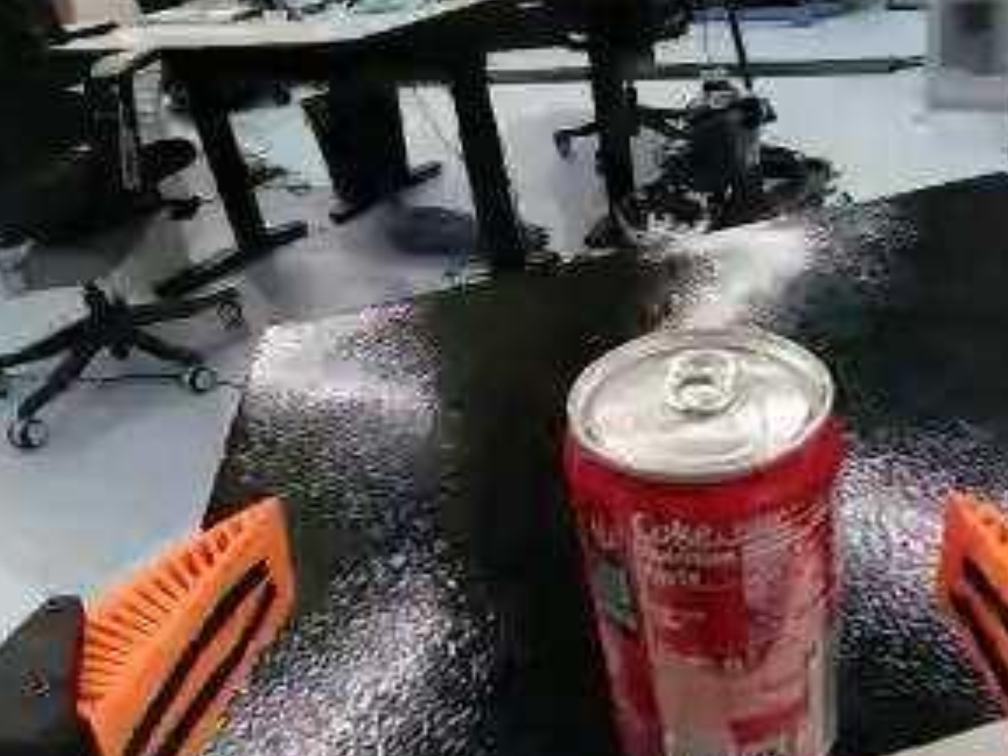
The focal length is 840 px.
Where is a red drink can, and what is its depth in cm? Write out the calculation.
Position in the image: (701, 428)
Opposite edges: (586, 568), (834, 568)
Size in the image = 834 − 586 = 248 px
Real size ≈ 5.0 cm
Distance from the camera = focal length × real size / size in the image = 840 × 5.0 / 248 = 16.9 cm
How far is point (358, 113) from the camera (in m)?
3.177
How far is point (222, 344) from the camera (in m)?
2.302
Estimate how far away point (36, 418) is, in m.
2.064
